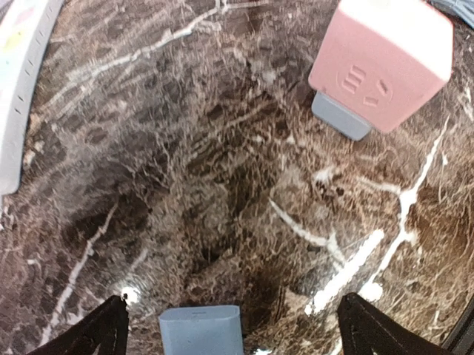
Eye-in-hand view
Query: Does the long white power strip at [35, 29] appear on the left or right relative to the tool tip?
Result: It's left for the long white power strip at [35, 29].
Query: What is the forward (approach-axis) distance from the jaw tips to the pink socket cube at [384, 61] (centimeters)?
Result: Estimated 4.1 centimeters.
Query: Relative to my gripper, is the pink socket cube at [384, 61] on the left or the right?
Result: Right, judging by the image.
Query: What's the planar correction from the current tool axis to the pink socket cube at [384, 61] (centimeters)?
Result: To center the pink socket cube at [384, 61] on the tool axis, the gripper moves 6.5 centimeters to the right and 9.8 centimeters up.
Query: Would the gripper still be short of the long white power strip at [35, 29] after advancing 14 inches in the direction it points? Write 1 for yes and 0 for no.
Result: 0
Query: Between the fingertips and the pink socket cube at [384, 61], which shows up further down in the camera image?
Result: In the camera image, the fingertips appear further down.
